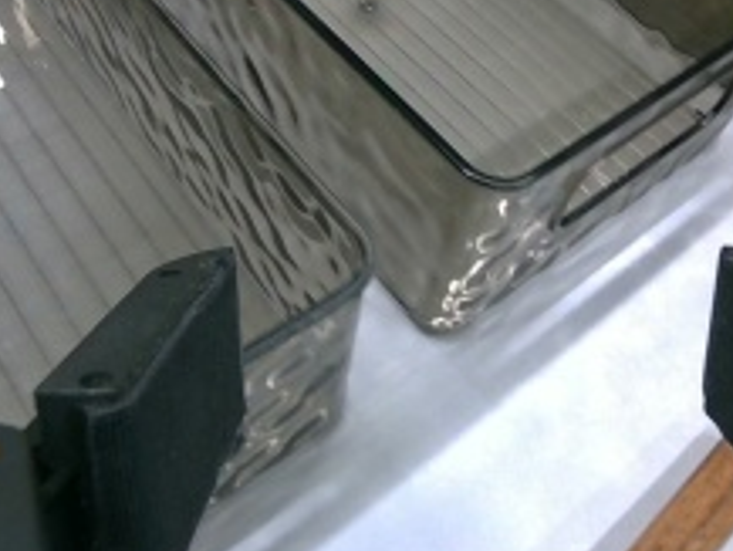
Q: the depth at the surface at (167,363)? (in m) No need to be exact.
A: 0.08
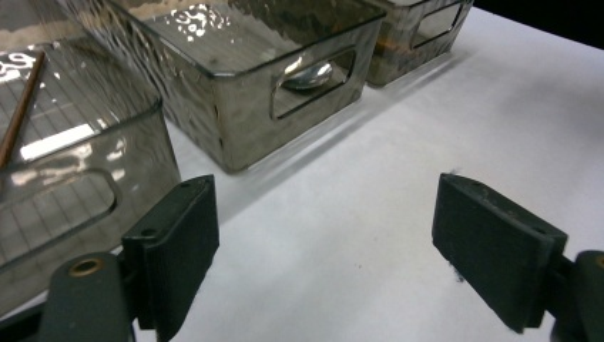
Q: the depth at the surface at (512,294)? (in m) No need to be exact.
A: 0.07
